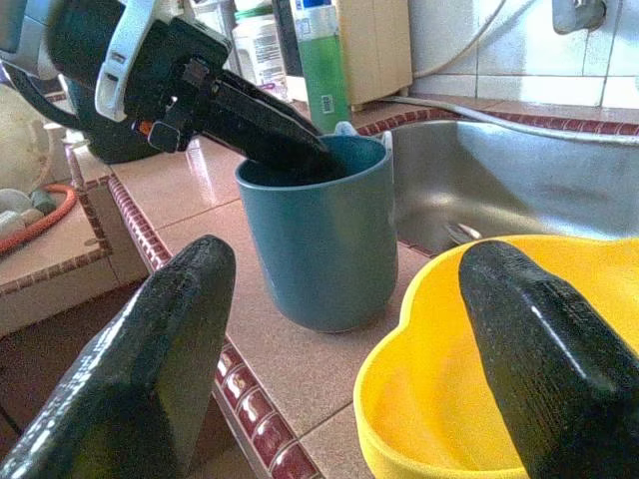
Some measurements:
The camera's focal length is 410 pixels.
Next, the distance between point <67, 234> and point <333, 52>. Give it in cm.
57.1 centimetres

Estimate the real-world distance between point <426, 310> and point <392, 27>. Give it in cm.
63.0 centimetres

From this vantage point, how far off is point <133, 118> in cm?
19.6 centimetres

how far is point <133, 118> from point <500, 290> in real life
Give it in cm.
18.6 centimetres

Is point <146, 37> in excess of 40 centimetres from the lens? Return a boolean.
false

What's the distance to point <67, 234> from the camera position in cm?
73.3 centimetres

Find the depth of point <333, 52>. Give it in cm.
56.5 centimetres

